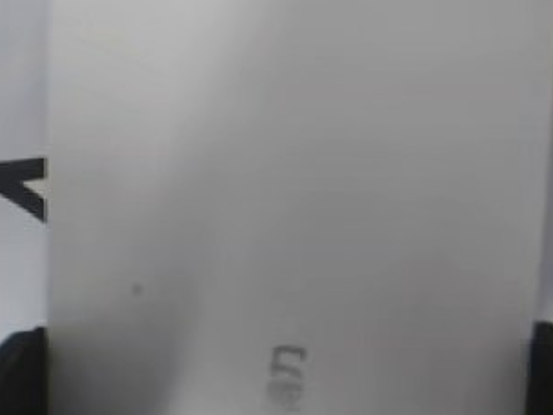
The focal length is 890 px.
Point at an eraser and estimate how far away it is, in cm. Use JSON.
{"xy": [304, 233], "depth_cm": 10.5}
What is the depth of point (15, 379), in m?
0.100
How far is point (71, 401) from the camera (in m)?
0.108
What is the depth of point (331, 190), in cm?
10.5
